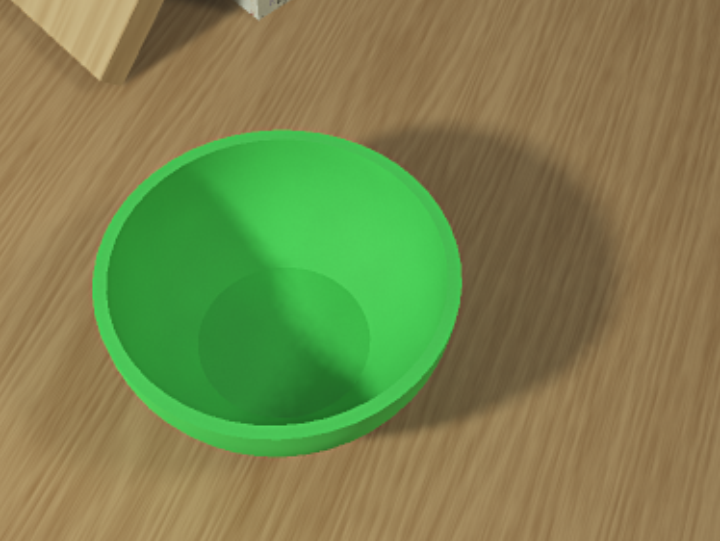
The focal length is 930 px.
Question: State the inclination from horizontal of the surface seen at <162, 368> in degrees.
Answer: approx. 53 deg

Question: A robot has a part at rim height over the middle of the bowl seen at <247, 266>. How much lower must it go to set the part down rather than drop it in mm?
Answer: approx. 38 mm

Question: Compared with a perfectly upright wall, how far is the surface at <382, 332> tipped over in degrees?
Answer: approx. 50 deg

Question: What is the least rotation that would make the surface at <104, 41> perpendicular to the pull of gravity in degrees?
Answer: approx. 46 deg

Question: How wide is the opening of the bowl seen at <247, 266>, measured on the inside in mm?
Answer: approx. 92 mm

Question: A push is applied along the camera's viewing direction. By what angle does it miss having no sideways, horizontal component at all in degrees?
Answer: approx. 34 deg

